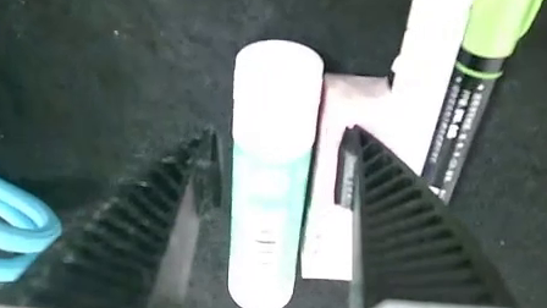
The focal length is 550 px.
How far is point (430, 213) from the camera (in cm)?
10.1
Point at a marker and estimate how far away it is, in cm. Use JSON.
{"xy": [506, 20], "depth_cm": 11.8}
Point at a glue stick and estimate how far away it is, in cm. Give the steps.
Position in the image: (270, 177)
Edges: (232, 175), (308, 177)
Apparent size = sqrt((308 - 232)^2 + (177 - 175)^2) = 76 px
Physical size ≈ 2.0 cm
Distance = focal length * physical size / apparent size = 550 * 2.0 / 76 = 14.5 cm
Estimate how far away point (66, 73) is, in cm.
14.3
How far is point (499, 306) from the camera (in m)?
0.08
